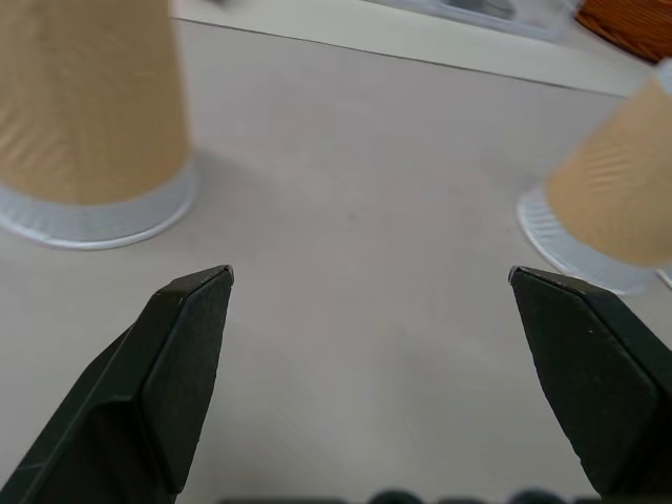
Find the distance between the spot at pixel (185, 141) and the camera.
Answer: 6.3 inches
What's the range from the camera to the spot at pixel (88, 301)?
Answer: 5.0 inches
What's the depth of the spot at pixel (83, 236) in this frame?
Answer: 5.5 inches
